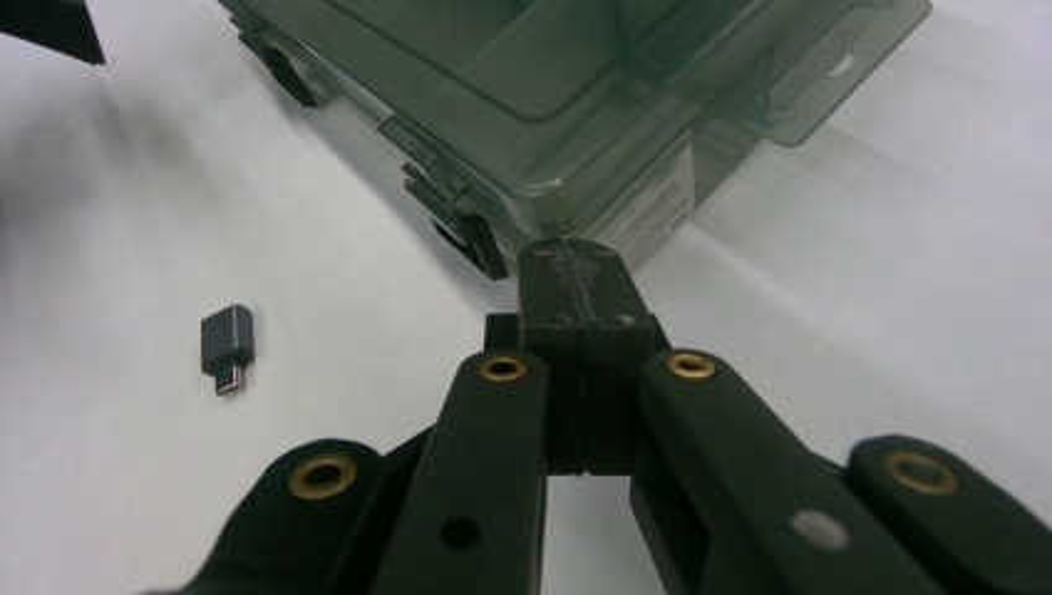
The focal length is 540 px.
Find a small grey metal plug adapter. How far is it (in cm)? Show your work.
Pixel: (229, 338)
Endpoints: (228, 308), (228, 390)
Size in pixels = 390 − 308 = 82 px
True size ≈ 2.5 cm
Depth = focal length × true size ÷ size in pixels = 540 × 2.5 ÷ 82 = 16.5 cm
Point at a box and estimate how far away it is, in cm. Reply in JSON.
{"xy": [571, 112], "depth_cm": 10.5}
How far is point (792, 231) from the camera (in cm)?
12.8
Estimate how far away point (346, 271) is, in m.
0.166
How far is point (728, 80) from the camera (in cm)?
10.4
